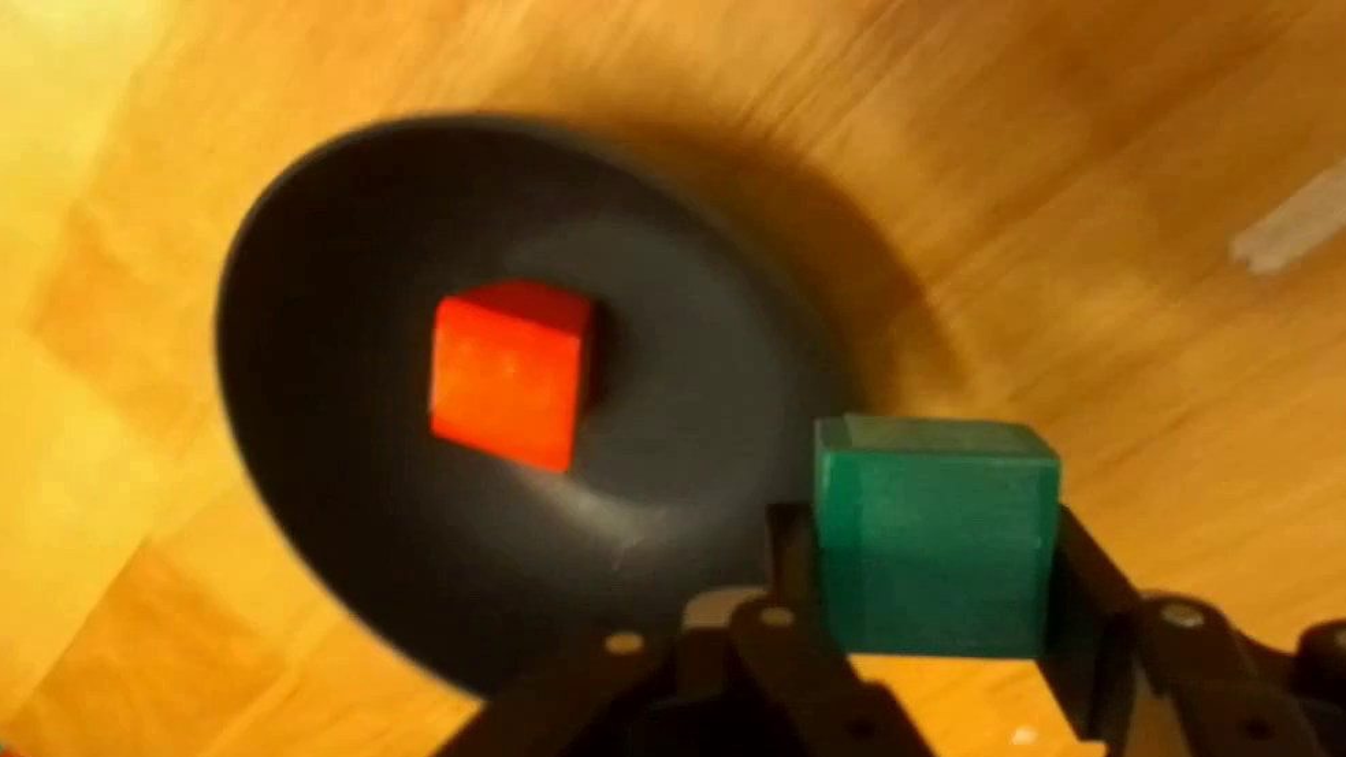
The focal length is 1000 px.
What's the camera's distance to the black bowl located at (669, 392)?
~306 mm
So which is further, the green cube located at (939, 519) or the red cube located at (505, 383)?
the red cube
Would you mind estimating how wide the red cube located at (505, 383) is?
~46 mm
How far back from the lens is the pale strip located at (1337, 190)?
~228 mm
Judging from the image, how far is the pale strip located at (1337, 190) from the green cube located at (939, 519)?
~149 mm
